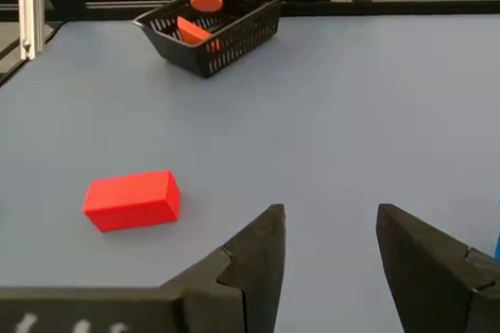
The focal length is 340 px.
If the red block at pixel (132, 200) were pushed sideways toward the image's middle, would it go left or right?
right
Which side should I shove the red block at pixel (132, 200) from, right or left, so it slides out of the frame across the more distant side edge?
left
